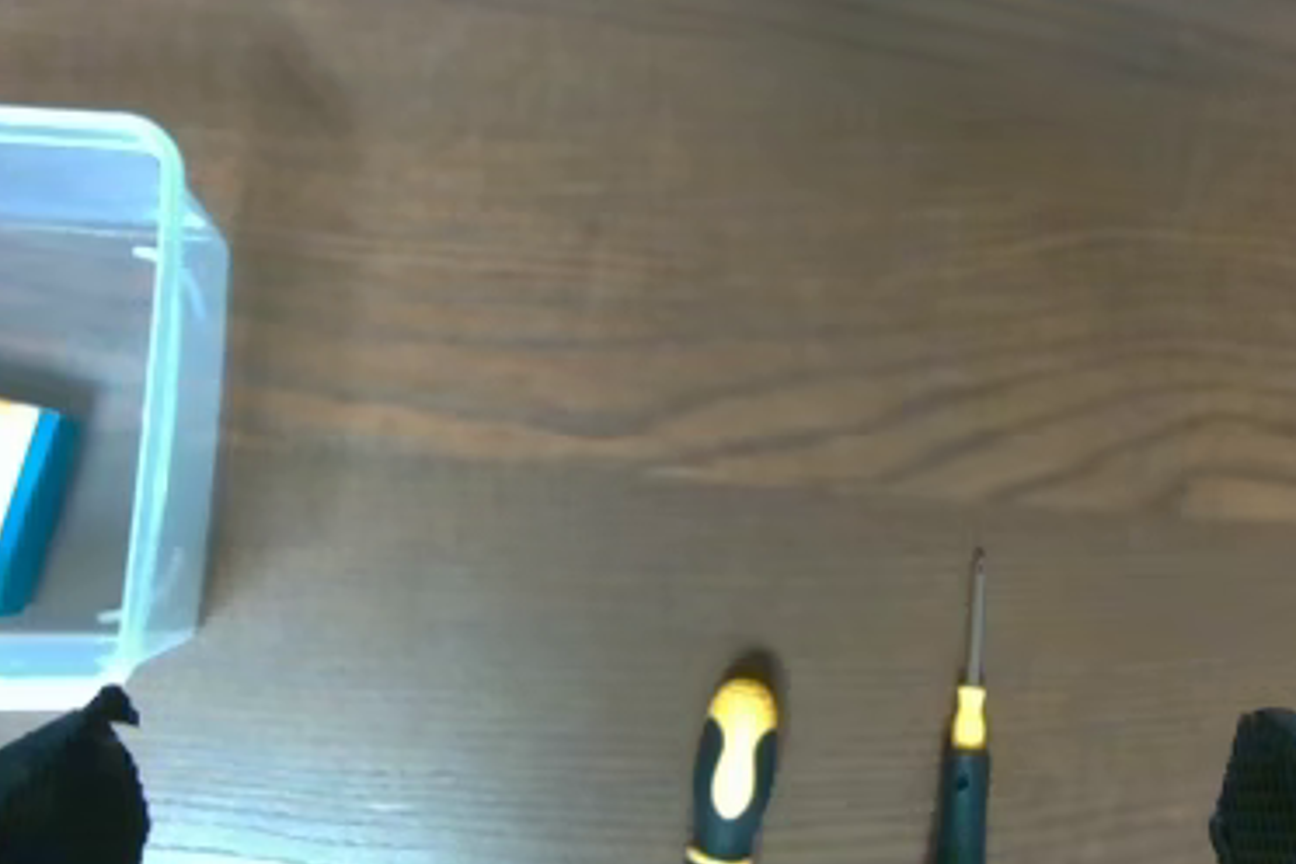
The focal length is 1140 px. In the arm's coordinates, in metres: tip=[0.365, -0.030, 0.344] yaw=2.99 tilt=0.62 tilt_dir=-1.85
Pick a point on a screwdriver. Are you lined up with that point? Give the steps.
Screwdriver: pixel (736, 754)
Where the gripper would land if lowered vertically: (589, 648)
Gap right in the picture ≈ 0.054 m
Gap up in the picture ≈ -0.037 m
Picture right, in the arm's axes = (cos(yaw), sin(yaw)) = (cos(2.99), sin(2.99)) = (-0.989, 0.151)
Picture up, in the arm's axes = (-sin(yaw), cos(yaw)) = (-0.151, -0.989)
Move = gap right × picture right + gap up × picture up = 0.054 × (-0.989, 0.151) + (-0.037) × (-0.151, -0.989) = (-0.048, 0.045) m
New position = tip + move = (0.365, -0.030) + (-0.048, 0.045) = (0.317, 0.015) m
Distance to move = √((-0.048)² + 0.045²) = 0.066 m
Lined up (within 0.02 m)? 0.066 ≥ 0.02, so no
